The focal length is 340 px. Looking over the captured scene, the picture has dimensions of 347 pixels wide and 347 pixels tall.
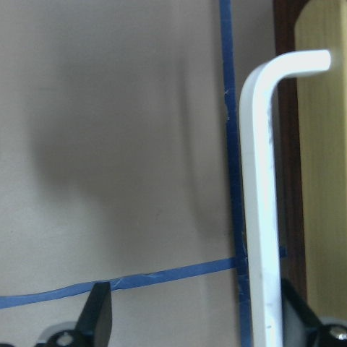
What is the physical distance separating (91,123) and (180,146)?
7.3 centimetres

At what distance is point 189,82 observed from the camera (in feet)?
0.896

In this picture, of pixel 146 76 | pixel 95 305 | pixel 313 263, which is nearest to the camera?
pixel 95 305

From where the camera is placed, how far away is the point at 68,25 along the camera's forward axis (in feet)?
0.801

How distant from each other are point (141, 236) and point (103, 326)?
138 millimetres

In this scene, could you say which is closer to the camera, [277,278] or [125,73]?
[277,278]

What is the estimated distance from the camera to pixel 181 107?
0.896 ft

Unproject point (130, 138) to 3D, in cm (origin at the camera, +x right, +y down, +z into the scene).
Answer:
(-3.4, -2.8, 26.4)

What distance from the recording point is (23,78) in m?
0.239

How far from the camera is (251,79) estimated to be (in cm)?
14.3

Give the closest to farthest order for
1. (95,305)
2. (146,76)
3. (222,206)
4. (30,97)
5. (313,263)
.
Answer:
1. (95,305)
2. (313,263)
3. (30,97)
4. (146,76)
5. (222,206)

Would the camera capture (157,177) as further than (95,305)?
Yes

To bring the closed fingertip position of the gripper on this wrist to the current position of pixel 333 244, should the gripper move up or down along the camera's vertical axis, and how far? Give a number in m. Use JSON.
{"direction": "up", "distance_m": 0.025}

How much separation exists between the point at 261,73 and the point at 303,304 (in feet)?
0.304

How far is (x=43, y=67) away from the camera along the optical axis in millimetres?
242

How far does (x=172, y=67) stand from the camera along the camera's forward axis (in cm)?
26.8

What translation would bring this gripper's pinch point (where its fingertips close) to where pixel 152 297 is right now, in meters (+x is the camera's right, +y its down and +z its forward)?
(-0.025, 0.046, 0.120)

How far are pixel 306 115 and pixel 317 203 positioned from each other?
0.142ft

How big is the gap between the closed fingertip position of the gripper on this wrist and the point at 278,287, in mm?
43

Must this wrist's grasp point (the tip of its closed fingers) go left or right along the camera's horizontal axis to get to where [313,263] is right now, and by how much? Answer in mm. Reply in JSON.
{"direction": "right", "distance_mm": 63}

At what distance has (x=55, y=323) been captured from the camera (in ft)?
0.853

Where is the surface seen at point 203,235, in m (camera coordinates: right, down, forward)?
(0.026, 0.053, 0.288)

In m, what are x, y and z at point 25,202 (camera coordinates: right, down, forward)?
(-0.111, 0.021, 0.247)

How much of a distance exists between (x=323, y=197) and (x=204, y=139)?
0.135 metres

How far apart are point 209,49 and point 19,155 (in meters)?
0.170

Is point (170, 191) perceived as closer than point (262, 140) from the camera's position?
No

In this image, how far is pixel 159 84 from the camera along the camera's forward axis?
266 mm
